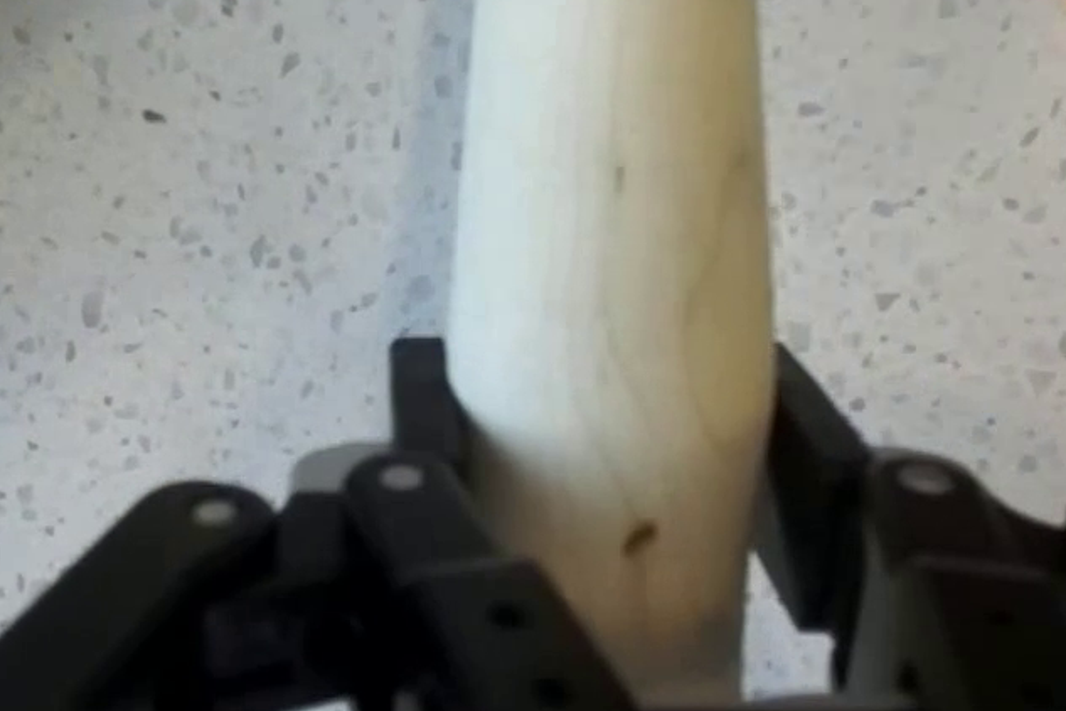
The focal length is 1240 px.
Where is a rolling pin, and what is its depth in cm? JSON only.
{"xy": [613, 103], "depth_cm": 15.6}
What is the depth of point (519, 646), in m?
0.09
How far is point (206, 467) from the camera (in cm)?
22.3
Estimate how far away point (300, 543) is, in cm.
12.5
